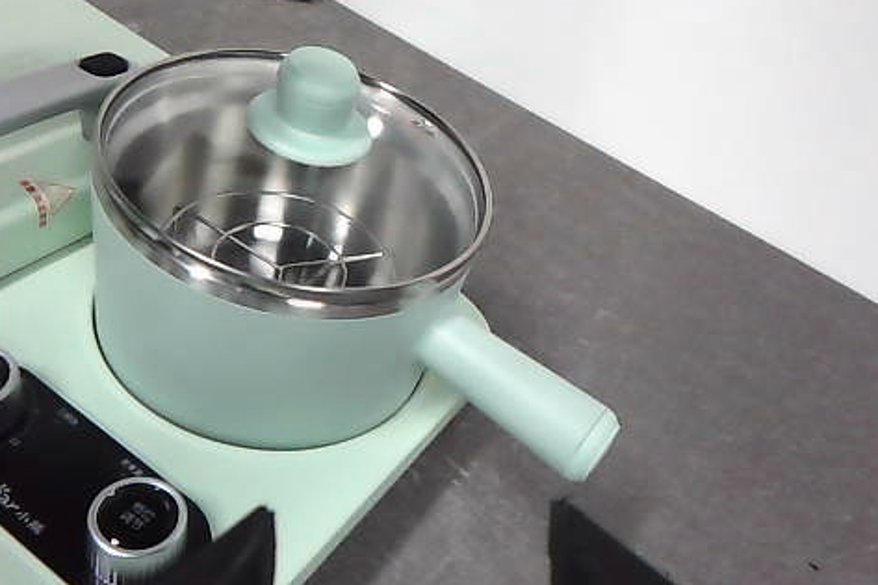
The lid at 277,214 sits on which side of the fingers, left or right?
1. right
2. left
2.
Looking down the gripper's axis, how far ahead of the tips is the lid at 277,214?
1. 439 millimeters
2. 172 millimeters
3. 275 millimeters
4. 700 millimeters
3.
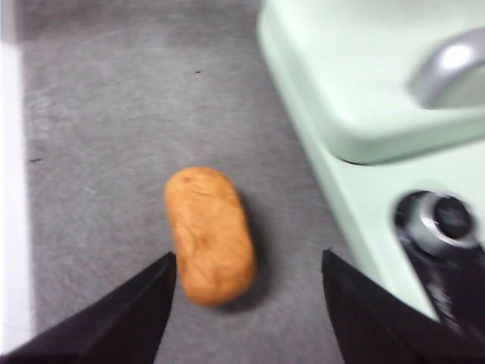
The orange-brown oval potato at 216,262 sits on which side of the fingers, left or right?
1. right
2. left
2.
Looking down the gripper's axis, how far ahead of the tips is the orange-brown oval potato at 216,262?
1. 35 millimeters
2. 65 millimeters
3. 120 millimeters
2.
